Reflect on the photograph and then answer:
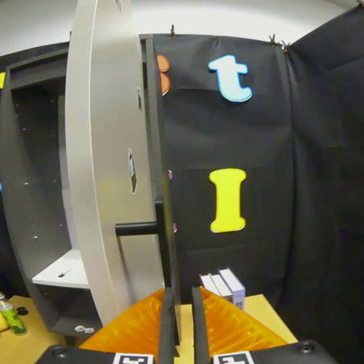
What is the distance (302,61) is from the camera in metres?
0.936

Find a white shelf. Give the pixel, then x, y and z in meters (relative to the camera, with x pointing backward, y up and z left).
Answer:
[64, 271], at (-0.540, -0.258, 0.300)

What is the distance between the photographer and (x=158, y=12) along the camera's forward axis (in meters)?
0.933

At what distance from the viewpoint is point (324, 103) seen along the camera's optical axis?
864 mm

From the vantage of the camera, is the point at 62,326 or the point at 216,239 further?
the point at 216,239

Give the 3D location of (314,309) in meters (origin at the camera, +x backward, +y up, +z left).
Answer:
(-0.933, -0.711, -0.646)

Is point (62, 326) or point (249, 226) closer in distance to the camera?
point (62, 326)

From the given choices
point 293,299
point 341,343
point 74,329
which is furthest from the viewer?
point 293,299

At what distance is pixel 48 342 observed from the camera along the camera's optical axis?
0.535 meters

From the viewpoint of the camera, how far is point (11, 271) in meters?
0.780

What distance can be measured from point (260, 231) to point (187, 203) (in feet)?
1.261

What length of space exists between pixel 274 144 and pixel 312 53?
0.533m

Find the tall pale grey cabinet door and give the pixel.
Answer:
(105, 153)

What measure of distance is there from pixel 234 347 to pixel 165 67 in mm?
1076

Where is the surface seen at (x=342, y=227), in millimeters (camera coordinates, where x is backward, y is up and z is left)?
(-828, -206, -640)

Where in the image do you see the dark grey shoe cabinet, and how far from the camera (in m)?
(33, 190), 0.566 m

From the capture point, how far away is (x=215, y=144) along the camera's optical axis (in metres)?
1.021

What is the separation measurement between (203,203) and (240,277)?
0.482 meters

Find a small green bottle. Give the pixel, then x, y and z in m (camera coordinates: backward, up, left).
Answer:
(10, 313), at (-0.528, -0.471, 0.539)

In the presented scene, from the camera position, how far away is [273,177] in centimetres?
108.0

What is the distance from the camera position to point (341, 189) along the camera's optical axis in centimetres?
83.5
